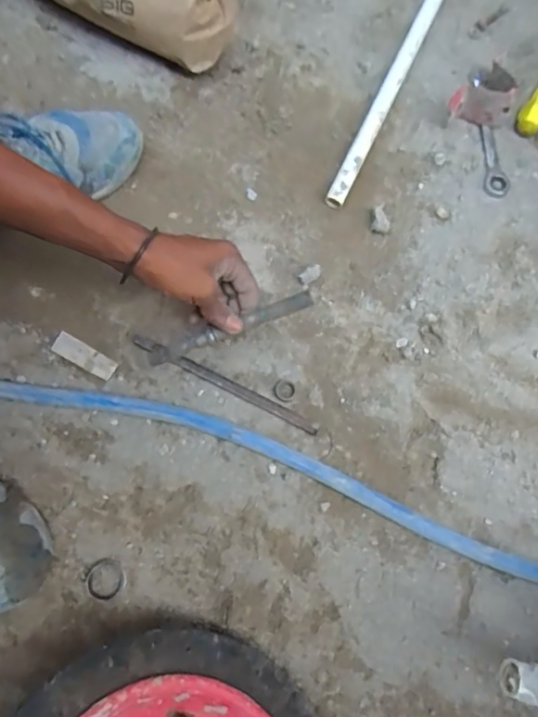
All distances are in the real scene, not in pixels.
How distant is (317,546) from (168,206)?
0.40 meters

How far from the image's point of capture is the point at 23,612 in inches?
19.84

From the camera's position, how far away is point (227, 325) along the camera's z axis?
481mm

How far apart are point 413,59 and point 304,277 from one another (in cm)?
30.4

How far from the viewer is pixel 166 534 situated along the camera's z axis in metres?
0.53

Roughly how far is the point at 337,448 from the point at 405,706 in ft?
0.79

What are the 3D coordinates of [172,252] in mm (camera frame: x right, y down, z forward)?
(-80, -87, 437)

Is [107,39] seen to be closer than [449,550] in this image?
No

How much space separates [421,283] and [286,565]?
0.33m

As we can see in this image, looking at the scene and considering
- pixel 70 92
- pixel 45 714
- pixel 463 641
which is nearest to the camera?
pixel 45 714

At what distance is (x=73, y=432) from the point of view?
21.68 inches

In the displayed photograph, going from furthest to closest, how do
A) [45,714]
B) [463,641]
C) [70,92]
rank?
[70,92] → [463,641] → [45,714]

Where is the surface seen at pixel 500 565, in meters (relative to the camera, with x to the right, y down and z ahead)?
(0.219, 0.196, 0.505)

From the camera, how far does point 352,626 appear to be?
50.4 centimetres

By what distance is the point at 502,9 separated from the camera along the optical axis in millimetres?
644

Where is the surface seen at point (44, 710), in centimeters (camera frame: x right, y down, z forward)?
(-16.7, 26.1, 39.5)

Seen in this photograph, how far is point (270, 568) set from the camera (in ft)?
1.70

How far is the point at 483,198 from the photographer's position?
0.60m

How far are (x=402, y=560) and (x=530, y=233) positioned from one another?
1.237 ft

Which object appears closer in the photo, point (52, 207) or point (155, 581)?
point (52, 207)

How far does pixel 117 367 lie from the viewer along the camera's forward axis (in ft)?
1.85

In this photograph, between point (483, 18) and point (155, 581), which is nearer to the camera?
point (155, 581)

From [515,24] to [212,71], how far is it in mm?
369
